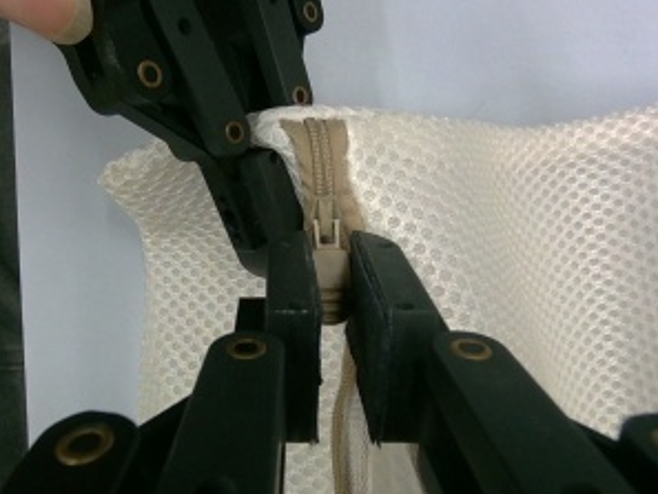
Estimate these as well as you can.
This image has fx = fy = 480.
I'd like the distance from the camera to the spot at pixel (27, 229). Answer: The camera is 15.4 cm from the spot at pixel (27, 229).
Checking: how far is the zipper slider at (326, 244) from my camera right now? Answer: I'd estimate 9.8 cm.
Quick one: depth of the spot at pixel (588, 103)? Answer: About 18.5 cm.
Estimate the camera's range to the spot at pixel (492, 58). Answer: It's roughly 18.4 cm from the lens.
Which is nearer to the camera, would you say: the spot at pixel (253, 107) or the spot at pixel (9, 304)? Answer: Should be the spot at pixel (253, 107).
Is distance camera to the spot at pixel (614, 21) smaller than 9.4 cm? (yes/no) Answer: no
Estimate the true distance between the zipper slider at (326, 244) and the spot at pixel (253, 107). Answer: My estimate is 4.7 cm.
